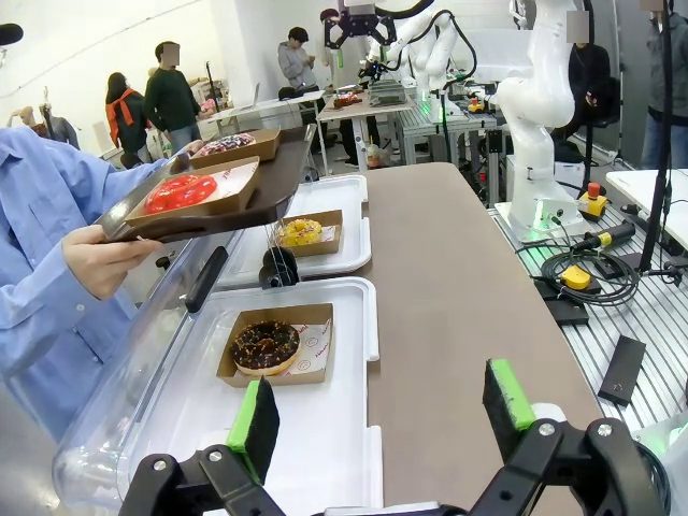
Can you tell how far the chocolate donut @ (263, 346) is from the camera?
Approx. 495 mm.
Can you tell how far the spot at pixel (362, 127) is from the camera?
Approx. 2381 mm.
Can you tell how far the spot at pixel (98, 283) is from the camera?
Approx. 346 mm.
